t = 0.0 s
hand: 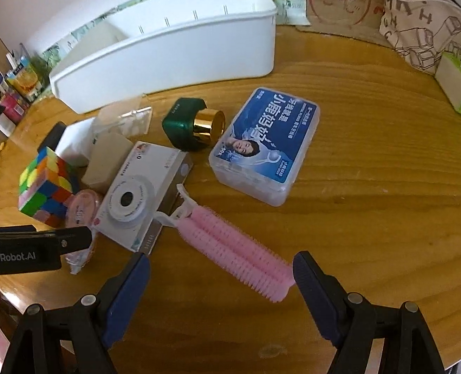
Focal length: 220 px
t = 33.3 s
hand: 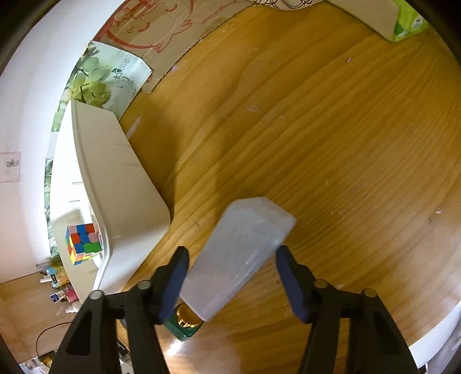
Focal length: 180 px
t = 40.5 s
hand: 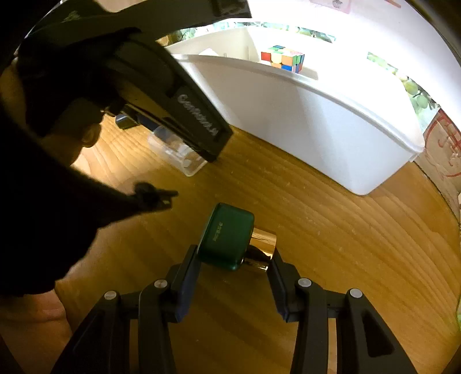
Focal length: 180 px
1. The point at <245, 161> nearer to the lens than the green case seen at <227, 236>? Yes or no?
No.
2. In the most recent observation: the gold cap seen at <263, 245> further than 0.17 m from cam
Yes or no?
No.
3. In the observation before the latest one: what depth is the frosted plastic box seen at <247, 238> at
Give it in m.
0.099 m.
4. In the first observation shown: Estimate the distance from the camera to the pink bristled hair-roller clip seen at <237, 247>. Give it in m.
0.129 m.
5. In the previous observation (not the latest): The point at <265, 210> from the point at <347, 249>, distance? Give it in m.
0.080 m.
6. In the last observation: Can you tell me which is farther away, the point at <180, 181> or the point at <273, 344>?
The point at <180, 181>.
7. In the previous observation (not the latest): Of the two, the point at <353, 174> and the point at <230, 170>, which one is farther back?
The point at <230, 170>.
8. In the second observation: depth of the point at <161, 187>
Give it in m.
0.183 m.
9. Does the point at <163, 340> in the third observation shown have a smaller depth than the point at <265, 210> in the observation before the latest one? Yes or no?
Yes.
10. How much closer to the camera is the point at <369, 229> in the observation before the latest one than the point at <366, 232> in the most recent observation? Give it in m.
0.022 m.
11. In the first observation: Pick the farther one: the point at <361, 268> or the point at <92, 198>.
The point at <92, 198>.
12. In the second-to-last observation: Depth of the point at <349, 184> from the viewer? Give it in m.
0.112 m.
